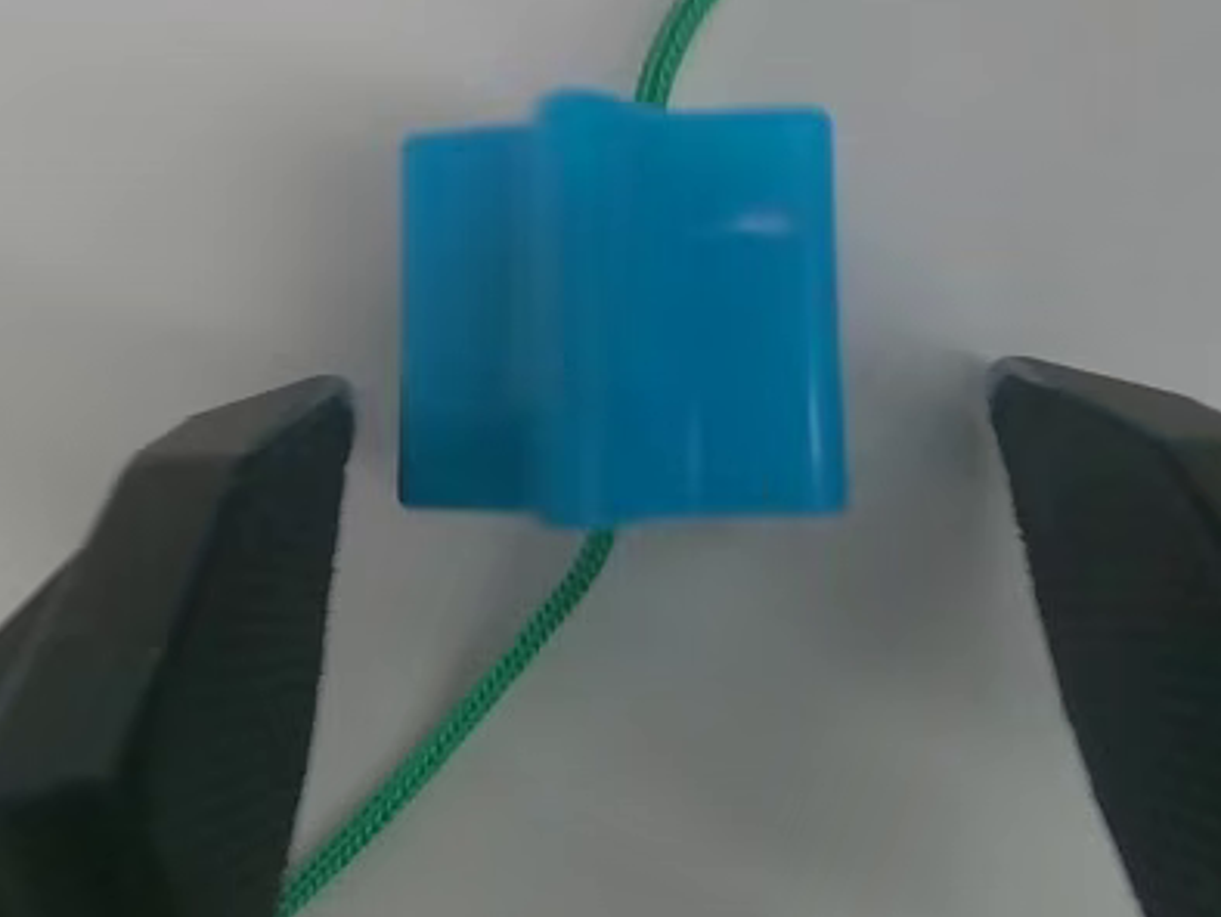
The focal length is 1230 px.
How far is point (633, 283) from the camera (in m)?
0.090
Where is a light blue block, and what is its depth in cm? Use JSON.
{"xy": [627, 308], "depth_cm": 9.0}
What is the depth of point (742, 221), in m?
0.093
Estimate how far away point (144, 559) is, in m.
0.067
